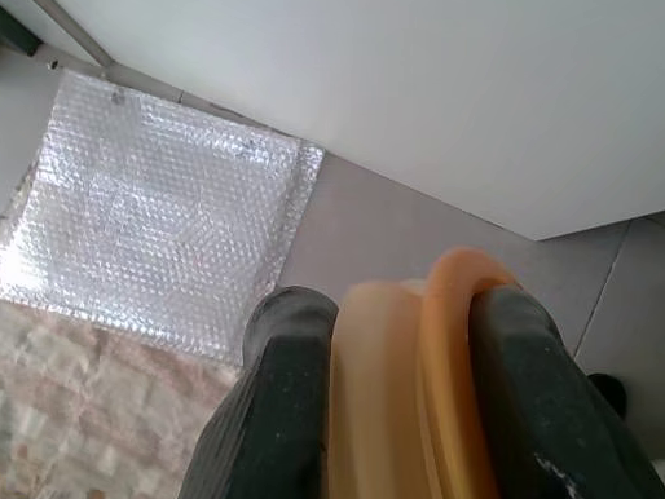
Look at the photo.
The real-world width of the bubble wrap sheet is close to 31.0 centimeters.
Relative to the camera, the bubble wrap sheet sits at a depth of 61.5 centimeters.
